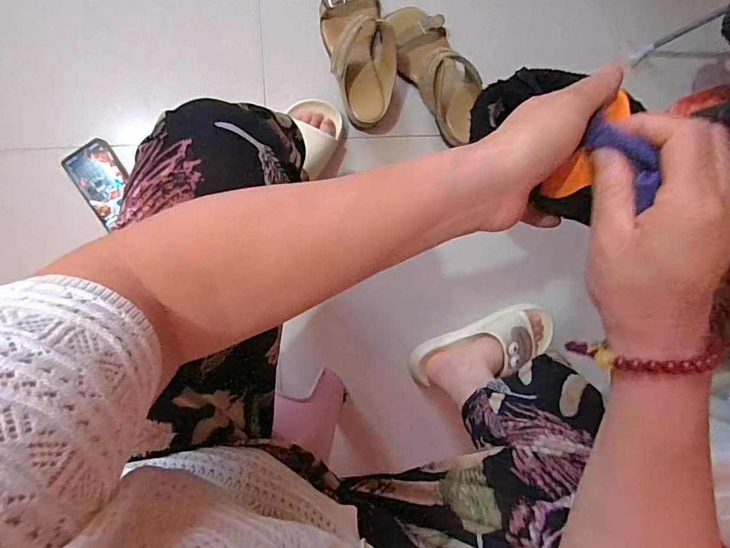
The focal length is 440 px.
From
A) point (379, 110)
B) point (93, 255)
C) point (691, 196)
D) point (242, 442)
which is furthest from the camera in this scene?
point (379, 110)

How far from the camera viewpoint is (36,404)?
12.3 centimetres

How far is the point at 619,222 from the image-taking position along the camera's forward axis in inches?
10.40

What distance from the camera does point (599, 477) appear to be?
0.29 meters

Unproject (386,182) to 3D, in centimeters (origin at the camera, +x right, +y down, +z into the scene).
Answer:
(1.1, -5.0, 24.1)

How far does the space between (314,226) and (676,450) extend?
0.24m

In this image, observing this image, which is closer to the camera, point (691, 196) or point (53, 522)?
point (53, 522)

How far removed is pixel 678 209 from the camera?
240 mm

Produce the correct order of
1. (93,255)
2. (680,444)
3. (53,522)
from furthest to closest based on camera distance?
(680,444), (93,255), (53,522)

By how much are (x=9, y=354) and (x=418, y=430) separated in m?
0.74

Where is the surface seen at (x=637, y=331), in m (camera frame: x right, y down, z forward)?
(0.153, 0.033, 0.262)

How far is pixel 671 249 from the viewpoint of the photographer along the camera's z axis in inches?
9.63

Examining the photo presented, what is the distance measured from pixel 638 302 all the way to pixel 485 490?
220mm

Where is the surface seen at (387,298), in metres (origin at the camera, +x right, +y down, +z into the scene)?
(0.036, 0.043, 0.780)

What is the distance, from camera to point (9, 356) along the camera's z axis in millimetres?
129

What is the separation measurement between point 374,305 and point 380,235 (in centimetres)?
54.7

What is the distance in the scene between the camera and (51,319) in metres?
0.15

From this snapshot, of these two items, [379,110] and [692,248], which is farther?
[379,110]

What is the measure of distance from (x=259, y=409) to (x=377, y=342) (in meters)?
0.43

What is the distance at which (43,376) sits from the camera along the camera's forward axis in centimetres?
13.1

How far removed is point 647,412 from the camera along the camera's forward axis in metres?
0.27

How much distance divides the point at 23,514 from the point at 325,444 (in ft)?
1.93

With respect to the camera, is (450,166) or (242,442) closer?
(450,166)
